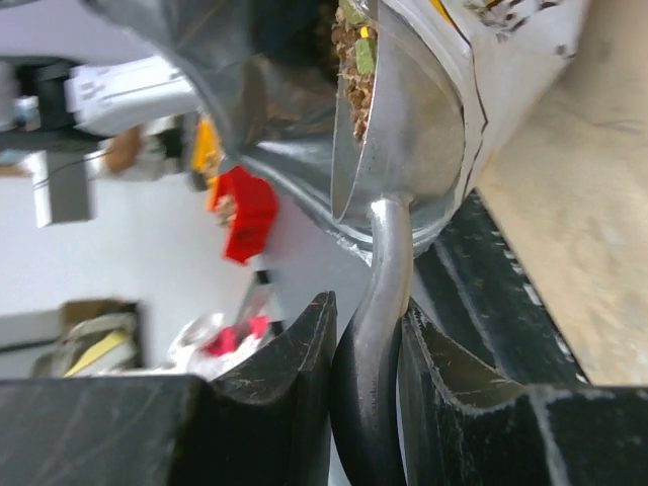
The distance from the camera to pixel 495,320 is 354 millimetres.
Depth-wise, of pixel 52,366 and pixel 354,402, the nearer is pixel 354,402.
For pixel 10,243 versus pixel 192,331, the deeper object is pixel 10,243.
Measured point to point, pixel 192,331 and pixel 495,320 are 854 millimetres apart.
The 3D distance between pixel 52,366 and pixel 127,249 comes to 750 millimetres.
